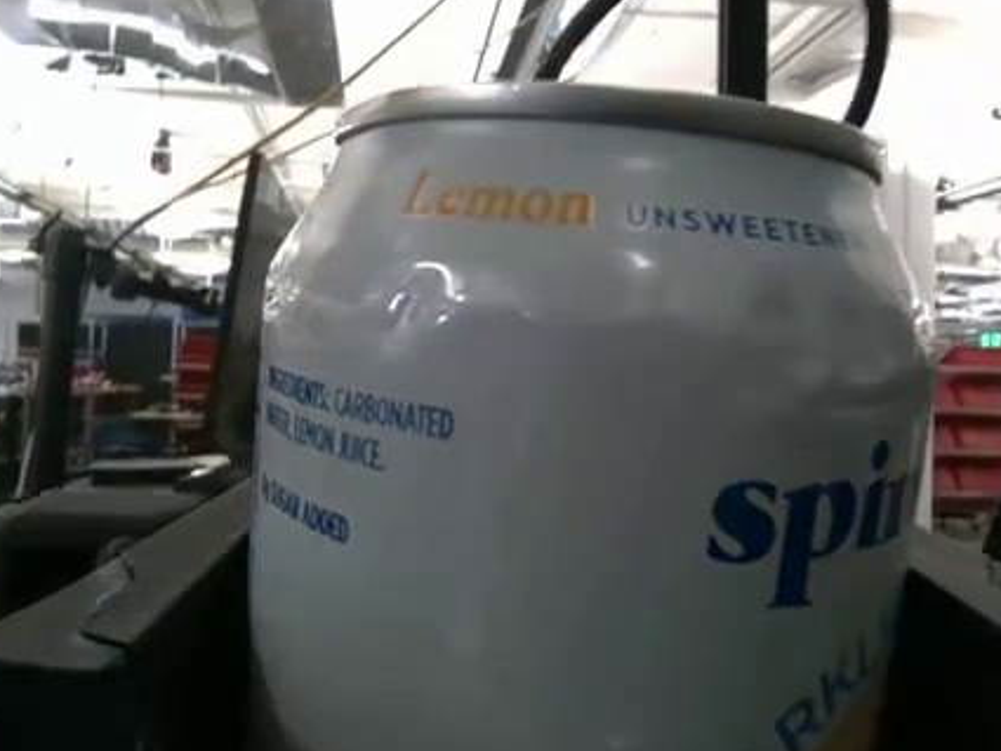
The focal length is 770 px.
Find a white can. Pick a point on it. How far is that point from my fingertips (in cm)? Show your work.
Where the fingertips would meet: pixel (532, 496), depth ~ 11.0 cm
White can: pixel (587, 439), depth ~ 5.5 cm
Forward = object depth - fingertip depth = 5.5 - 11.0 = -5.5 cm
Right of the fingertips ~ -0.1 cm
Down from the fingertips ~ -1.4 cm
Straight-line distance = sqrt(forward**2 + right**2 + down**2) = sqrt((-5.5)**2 + (-0.1)**2 + (-1.4)**2) = 5.7 cm
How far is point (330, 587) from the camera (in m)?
0.063
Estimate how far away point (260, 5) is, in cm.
327.4
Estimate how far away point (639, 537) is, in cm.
5.6
